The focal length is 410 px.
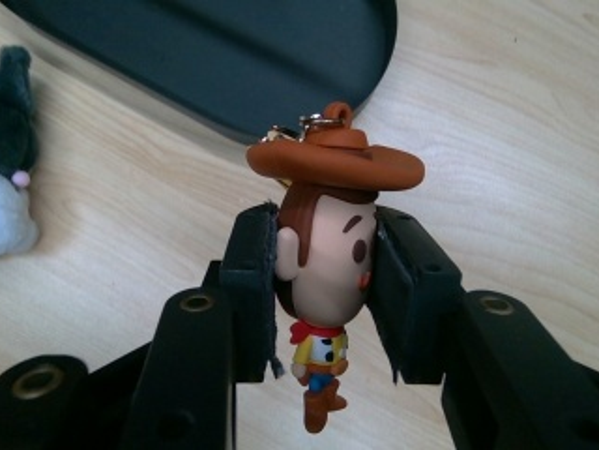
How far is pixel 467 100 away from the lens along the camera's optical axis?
284mm

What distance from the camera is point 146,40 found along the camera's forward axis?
0.917ft

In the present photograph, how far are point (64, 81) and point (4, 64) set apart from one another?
1.46 inches

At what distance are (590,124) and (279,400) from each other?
284 millimetres

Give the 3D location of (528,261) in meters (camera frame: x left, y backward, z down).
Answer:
(-0.155, -0.278, 0.025)

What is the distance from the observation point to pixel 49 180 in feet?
0.901

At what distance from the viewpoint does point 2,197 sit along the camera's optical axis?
0.773 feet

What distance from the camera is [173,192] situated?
0.276 metres

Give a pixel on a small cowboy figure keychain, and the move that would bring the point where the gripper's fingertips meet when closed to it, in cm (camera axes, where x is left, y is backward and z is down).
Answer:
(324, 263), offset (0.0, 2.2, 0.2)

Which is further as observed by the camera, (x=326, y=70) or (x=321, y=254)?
(x=326, y=70)

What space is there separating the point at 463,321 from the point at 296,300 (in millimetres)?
37

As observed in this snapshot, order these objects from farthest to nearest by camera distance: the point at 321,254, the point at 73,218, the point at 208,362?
1. the point at 73,218
2. the point at 321,254
3. the point at 208,362

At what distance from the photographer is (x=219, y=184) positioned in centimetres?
27.7

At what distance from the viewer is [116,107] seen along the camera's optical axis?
0.279m

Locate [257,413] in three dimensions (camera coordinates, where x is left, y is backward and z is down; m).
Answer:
(0.028, -0.267, 0.124)

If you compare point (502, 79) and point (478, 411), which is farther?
point (502, 79)

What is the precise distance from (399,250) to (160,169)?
228mm

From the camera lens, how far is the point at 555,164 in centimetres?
28.3
